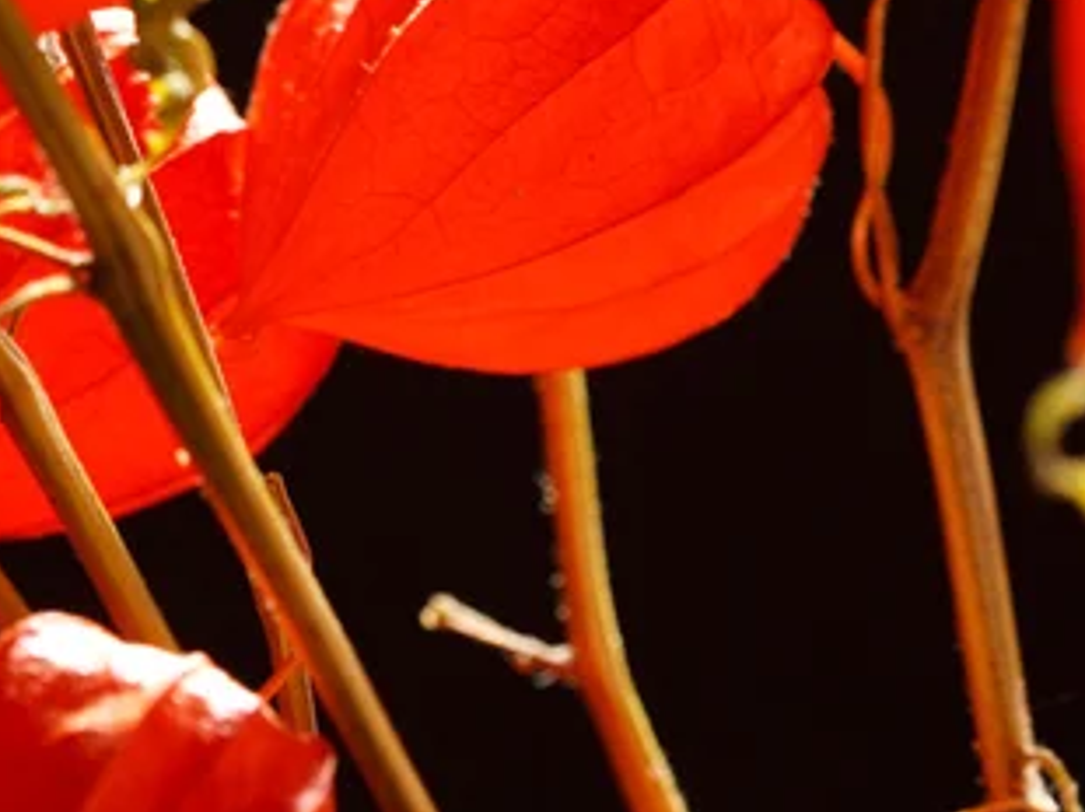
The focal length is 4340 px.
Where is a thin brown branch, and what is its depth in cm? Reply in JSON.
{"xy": [498, 638], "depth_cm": 37.1}
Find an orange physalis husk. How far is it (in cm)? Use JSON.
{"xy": [537, 106], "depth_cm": 32.4}
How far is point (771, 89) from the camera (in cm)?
33.3
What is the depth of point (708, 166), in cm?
32.9
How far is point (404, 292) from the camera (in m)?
0.327
